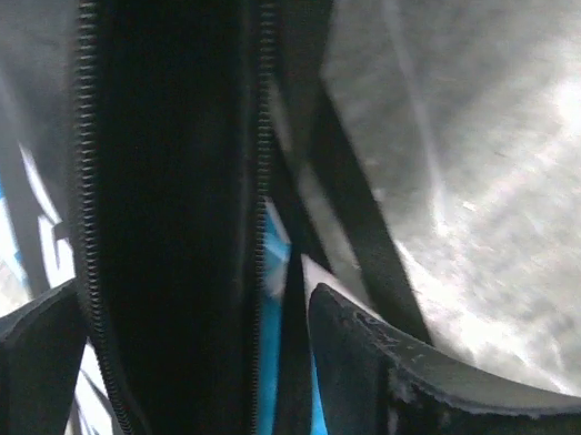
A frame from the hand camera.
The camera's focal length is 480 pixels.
The estimated depth of the surface at column 339, row 209 from the camera is 0.223 m.
The surface at column 296, row 3 has a depth from the camera of 0.205 m.
Measured from the camera, the farther of the surface at column 537, row 421 and the surface at column 362, row 121 is the surface at column 362, row 121.
From the lens, the surface at column 284, row 373 is about 0.225 m away.
